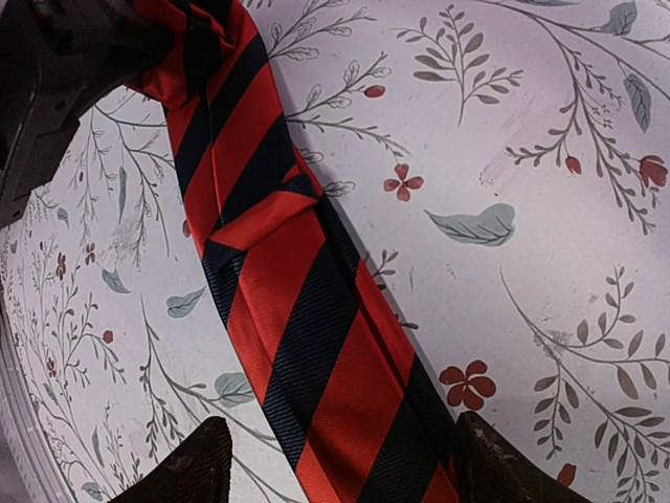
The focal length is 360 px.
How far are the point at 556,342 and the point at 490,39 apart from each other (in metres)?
0.11

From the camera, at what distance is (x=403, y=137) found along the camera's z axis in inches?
4.65

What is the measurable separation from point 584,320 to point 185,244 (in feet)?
0.51

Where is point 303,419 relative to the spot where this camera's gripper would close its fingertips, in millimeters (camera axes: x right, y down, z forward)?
(-12, 4, 15)

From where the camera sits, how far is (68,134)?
0.07m

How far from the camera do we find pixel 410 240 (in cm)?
11.3

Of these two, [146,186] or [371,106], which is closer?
[371,106]

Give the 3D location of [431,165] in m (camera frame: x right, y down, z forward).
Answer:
(0.031, -0.028, 0.113)

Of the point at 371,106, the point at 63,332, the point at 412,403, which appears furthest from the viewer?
the point at 63,332

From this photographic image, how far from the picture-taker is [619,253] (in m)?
0.09

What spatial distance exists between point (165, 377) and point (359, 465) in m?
0.10

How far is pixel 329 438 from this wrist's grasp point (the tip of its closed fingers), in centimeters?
1.5

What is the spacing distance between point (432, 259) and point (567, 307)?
4.6 centimetres

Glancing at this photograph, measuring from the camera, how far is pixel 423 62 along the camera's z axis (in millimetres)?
119

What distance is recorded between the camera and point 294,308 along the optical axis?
11.5 centimetres

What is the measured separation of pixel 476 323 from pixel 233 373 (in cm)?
9.2

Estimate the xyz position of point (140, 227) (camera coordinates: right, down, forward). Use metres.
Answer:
(-0.101, -0.011, 0.165)

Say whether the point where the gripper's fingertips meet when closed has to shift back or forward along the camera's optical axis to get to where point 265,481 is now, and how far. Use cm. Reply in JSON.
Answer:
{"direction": "forward", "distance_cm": 2.7}

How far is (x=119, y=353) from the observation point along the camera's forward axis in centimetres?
16.1

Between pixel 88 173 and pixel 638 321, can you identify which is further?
pixel 88 173

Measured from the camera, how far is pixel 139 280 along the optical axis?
0.525 ft

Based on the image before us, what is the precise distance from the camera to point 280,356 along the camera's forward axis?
0.373 feet

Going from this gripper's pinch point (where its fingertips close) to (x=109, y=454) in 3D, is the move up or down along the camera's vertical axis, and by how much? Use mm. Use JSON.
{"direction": "down", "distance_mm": 71}

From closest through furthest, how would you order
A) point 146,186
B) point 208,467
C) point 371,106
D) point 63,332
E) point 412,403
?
point 208,467, point 412,403, point 371,106, point 146,186, point 63,332

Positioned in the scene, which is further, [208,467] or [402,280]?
[402,280]

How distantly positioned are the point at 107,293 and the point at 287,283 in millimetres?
125

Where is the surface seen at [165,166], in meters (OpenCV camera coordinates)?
(-0.086, -0.042, 0.164)
